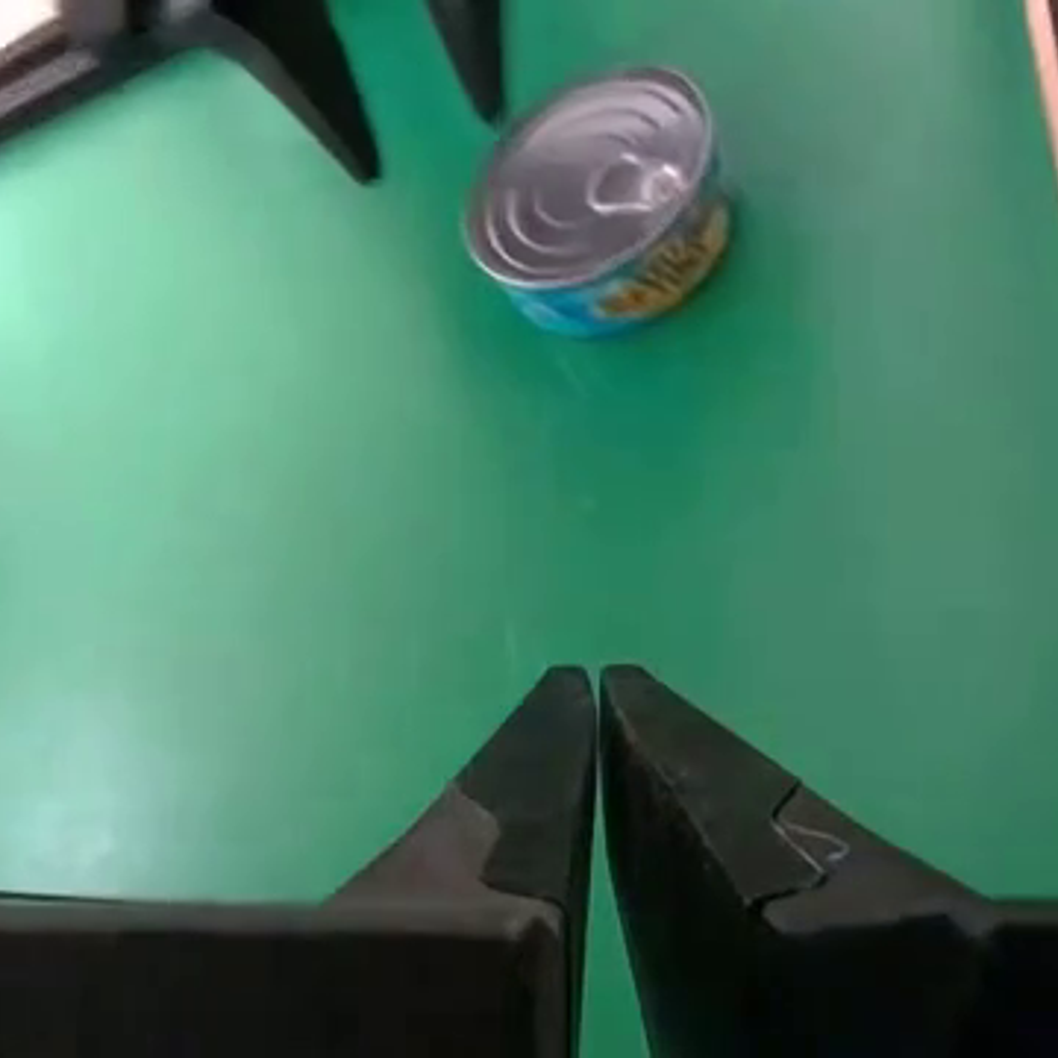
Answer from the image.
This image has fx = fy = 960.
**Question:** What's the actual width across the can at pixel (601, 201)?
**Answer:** 83 mm

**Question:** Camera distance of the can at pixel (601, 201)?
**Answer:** 294 mm

